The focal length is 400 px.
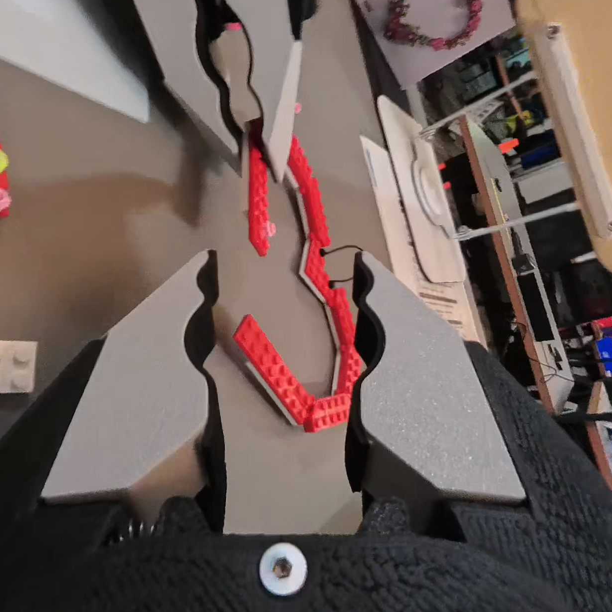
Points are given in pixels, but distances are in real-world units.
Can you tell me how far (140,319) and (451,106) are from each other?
18.113 ft

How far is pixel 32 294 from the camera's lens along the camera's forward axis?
5.26 inches

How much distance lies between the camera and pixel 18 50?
146mm

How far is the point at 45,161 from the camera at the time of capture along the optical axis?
0.146 meters

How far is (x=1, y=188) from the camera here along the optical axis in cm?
12.4

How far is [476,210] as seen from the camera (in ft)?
5.746

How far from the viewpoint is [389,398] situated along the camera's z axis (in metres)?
0.080

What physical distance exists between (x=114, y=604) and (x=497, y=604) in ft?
0.147

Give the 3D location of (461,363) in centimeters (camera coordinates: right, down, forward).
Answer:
(3.3, 1.2, 8.8)

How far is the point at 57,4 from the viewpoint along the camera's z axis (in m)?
0.162

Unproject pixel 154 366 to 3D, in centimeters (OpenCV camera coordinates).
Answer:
(-3.3, 1.3, 8.5)

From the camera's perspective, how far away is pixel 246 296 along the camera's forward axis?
0.711 ft

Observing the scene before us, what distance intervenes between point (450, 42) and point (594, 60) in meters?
0.171

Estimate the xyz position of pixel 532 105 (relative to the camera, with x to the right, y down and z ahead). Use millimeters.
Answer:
(2564, -2301, 4605)

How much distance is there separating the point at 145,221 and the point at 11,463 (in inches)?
5.13

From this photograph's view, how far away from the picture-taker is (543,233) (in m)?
2.430
